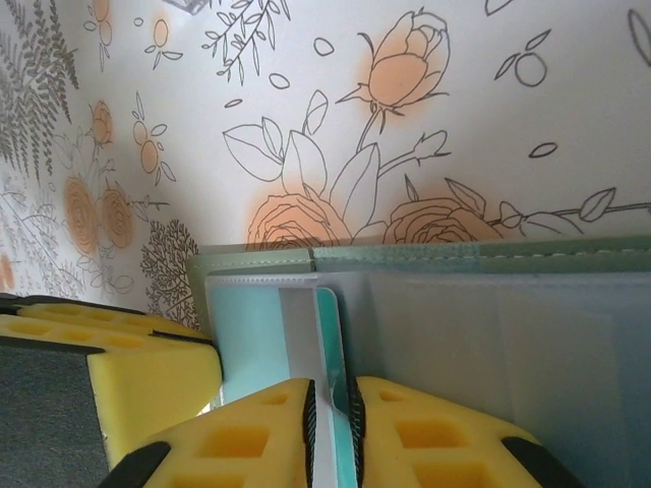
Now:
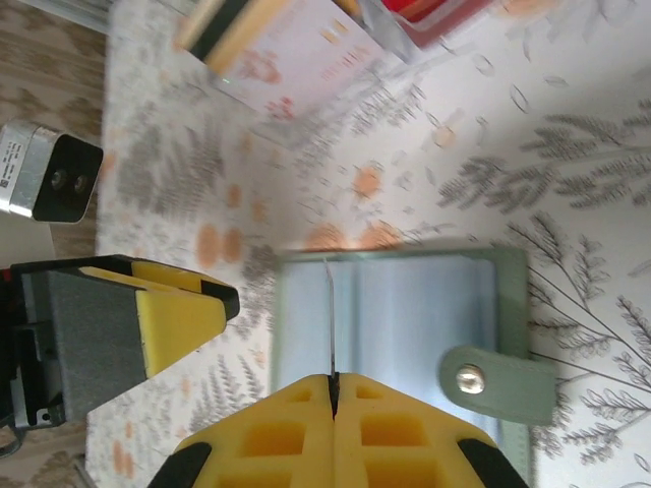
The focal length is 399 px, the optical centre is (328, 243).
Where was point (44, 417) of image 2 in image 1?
moved
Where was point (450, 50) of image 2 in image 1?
out of view
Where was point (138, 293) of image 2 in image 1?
moved
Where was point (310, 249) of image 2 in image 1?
[264, 237]
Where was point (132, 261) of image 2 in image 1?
moved
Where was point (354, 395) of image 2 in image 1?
on the gripper
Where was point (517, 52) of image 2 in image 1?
out of view
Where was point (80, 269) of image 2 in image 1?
moved
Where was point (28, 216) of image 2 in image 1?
moved
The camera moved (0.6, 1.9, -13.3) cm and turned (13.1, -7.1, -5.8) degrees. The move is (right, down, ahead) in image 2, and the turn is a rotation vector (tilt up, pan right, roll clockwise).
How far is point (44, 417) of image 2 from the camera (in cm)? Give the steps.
In image 1: it moved, so can't triangulate
Depth by eye ≈ 15.5 cm
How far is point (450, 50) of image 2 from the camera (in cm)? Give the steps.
In image 1: out of view, so can't triangulate
Depth by eye ≈ 18.3 cm
